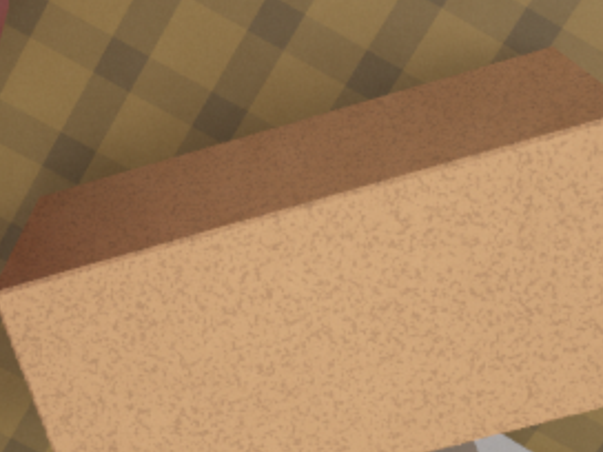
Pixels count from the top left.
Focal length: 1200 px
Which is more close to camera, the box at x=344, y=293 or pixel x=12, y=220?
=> The box at x=344, y=293 sits closer.
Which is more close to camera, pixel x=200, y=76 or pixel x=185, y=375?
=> Pixel x=185, y=375 sits closer.
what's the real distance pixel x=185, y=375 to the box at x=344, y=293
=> 0.035 metres
